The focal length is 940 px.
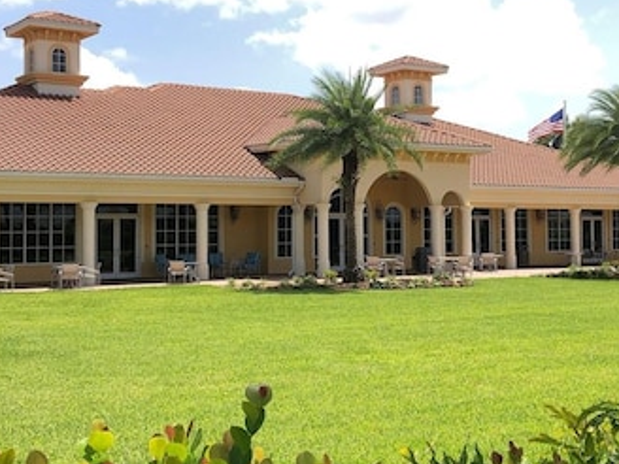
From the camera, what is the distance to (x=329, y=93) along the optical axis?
28.1 m

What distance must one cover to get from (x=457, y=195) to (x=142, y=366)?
80.9 ft

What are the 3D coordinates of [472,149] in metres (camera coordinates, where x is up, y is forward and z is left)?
(3.08, 35.15, -6.11)

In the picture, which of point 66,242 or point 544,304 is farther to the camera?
point 66,242

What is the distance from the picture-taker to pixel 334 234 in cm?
3569

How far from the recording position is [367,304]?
2214 cm

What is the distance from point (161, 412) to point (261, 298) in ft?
46.5

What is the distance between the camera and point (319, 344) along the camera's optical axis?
1446 centimetres

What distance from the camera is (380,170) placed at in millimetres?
32965

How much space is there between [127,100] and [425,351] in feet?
78.3

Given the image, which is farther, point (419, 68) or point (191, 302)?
point (419, 68)

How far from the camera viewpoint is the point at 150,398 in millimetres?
9987

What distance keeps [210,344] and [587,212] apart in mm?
32778

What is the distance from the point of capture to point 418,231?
122 ft

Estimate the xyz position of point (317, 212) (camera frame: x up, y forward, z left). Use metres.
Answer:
(0.68, 31.97, -0.29)

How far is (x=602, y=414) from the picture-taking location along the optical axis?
3.94 metres

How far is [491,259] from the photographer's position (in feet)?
123

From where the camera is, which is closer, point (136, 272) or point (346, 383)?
point (346, 383)

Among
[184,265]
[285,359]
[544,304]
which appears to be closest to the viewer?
[285,359]

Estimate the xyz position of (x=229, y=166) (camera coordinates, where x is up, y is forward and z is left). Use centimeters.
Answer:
(221, 3189, 271)

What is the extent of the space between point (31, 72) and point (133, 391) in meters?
25.3

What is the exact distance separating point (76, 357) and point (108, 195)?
53.9ft

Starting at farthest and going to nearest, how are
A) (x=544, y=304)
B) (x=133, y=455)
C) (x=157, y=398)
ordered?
(x=544, y=304) → (x=157, y=398) → (x=133, y=455)
